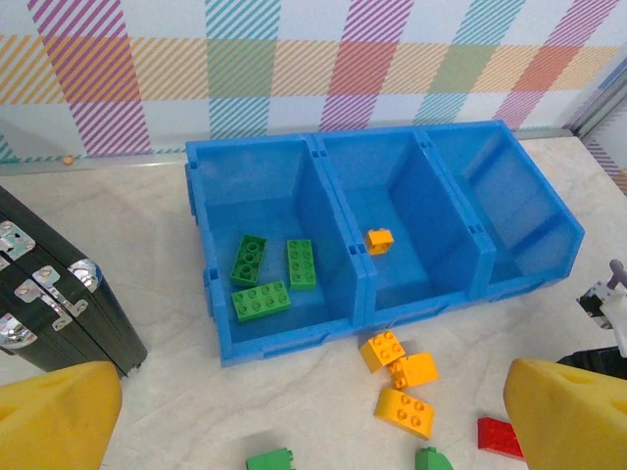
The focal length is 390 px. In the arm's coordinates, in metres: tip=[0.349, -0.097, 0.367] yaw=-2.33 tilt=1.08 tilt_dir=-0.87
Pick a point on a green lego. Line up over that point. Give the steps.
Green lego: pixel (299, 249)
Spot straight below the gripper: below the picture
Error right in the picture ≈ 0.050 m
Error up in the picture ≈ 0.248 m
Picture right, in the arm's axes = (cos(yaw), sin(yaw)) = (cos(-2.33), sin(-2.33)) = (-0.688, -0.725)
Picture up, in the arm's axes = (-sin(yaw), cos(yaw)) = (0.725, -0.688)
Move = error right · picture right + error up · picture up = 0.050 · (-0.688, -0.725) + 0.248 · (0.725, -0.688) = (0.145, -0.207) m
Goal = tip + move = (0.349, -0.097) + (0.145, -0.207) = (0.494, -0.304) m
Length of the move = √(0.145² + (-0.207)²) = 0.253 m
Lined up already (within 0.02 m)? 0.253 ≥ 0.02, so no
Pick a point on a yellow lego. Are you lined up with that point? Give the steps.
Yellow lego: pixel (399, 408)
Spot straight below the gripper: below the picture
Error right in the picture ≈ 0.163 m
Error up in the picture ≈ 0.062 m
Picture right, in the arm's axes = (cos(yaw), sin(yaw)) = (cos(-2.33), sin(-2.33)) = (-0.688, -0.725)
Picture up, in the arm's axes = (-sin(yaw), cos(yaw)) = (0.725, -0.688)
Move = error right · picture right + error up · picture up = 0.163 · (-0.688, -0.725) + 0.062 · (0.725, -0.688) = (-0.067, -0.161) m
Goal = tip + move = (0.349, -0.097) + (-0.067, -0.161) = (0.282, -0.258) m
Length of the move = √((-0.067)² + (-0.161)²) = 0.174 m
Lined up (within 0.02 m)? 0.174 ≥ 0.02, so no
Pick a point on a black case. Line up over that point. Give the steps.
Black case: pixel (60, 303)
Spot straight below the gripper: below the picture
Error right in the picture ≈ -0.122 m
Error up in the picture ≈ 0.073 m
Picture right, in the arm's axes = (cos(yaw), sin(yaw)) = (cos(-2.33), sin(-2.33)) = (-0.688, -0.725)
Picture up, in the arm's axes = (-sin(yaw), cos(yaw)) = (0.725, -0.688)
Move = error right · picture right + error up · picture up = -0.122 · (-0.688, -0.725) + 0.073 · (0.725, -0.688) = (0.137, 0.038) m
Goal = tip + move = (0.349, -0.097) + (0.137, 0.038) = (0.486, -0.059) m
Length of the move = √(0.137² + 0.038²) = 0.142 m
Lined up already (within 0.02 m)? 0.142 ≥ 0.02, so no
